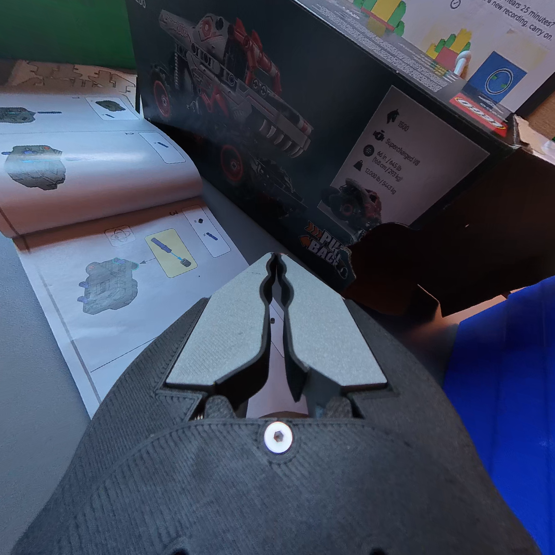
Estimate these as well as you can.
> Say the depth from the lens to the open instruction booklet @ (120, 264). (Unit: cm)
I'd estimate 16 centimetres.
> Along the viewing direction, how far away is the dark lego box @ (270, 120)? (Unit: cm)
Its depth is about 15 centimetres.
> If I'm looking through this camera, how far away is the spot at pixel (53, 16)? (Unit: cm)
The spot at pixel (53, 16) sits about 22 centimetres away.
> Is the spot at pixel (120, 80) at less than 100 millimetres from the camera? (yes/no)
no
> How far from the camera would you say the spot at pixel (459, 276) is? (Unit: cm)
Somewhere near 22 centimetres.
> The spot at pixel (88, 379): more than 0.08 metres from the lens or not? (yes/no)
yes
